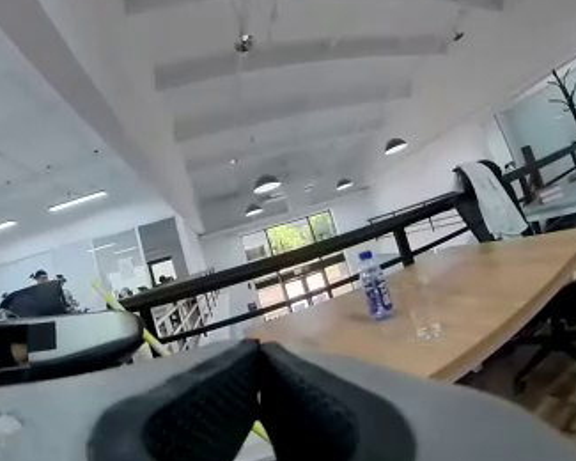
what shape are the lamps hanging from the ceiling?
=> they're dome shaped, like upside-down bowls.
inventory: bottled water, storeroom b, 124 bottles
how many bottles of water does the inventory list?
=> 124 bottles
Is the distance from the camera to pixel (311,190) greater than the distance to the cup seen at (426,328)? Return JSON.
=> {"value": true}
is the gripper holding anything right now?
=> no, nothing
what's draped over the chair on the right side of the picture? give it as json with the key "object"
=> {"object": "light-colored cloth or garment"}
